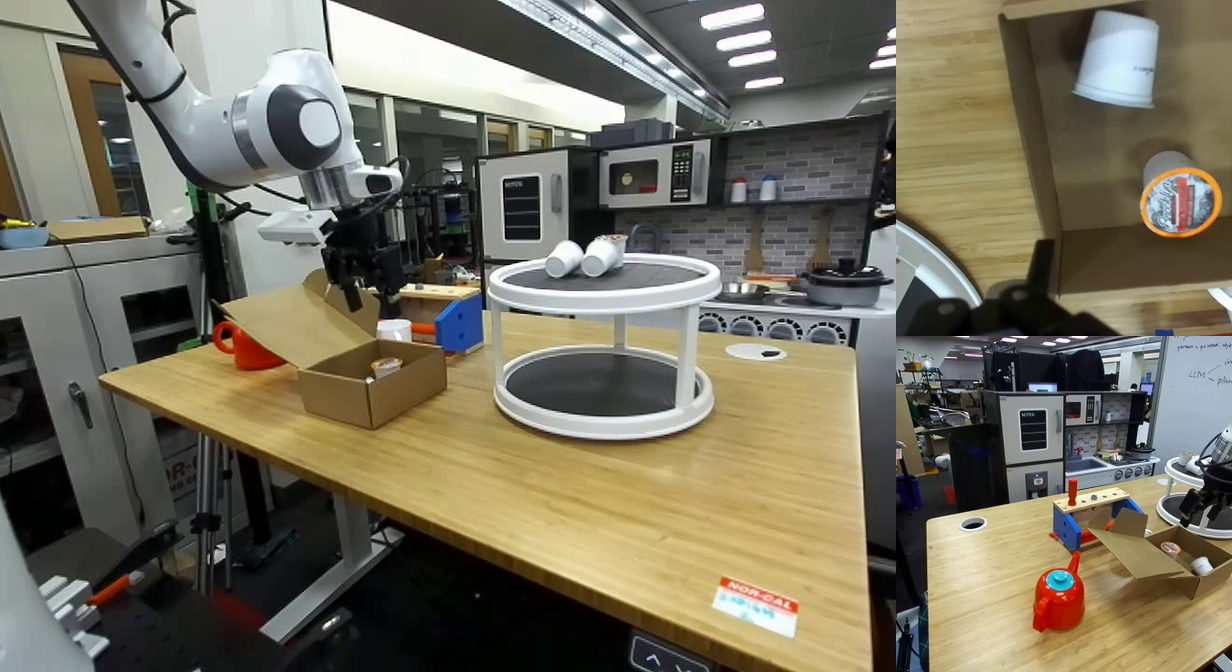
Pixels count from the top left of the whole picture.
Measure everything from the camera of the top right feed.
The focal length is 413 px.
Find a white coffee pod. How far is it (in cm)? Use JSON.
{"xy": [1119, 60], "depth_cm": 21.2}
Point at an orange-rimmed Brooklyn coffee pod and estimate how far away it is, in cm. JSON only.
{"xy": [1181, 203], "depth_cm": 25.7}
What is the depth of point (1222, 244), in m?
0.289
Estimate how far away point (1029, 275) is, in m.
0.131
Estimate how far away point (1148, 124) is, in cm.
28.0
